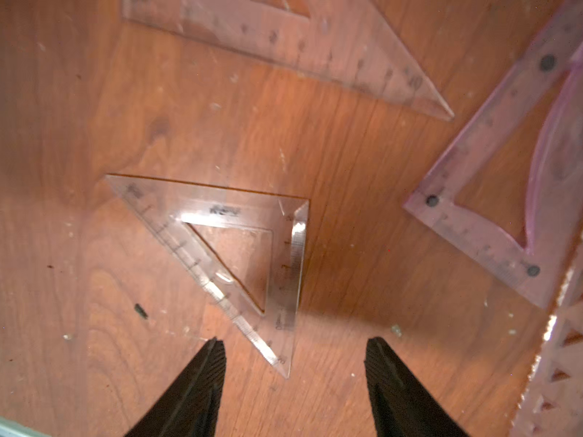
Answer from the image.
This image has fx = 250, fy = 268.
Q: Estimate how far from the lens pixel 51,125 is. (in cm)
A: approx. 10 centimeters
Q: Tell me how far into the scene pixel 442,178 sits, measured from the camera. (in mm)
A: approx. 89 millimeters
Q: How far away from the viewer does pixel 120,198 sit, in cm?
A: approx. 11 centimeters
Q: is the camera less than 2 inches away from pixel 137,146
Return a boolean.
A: false
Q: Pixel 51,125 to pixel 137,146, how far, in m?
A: approx. 0.04 meters
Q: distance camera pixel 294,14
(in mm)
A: approx. 80 millimeters
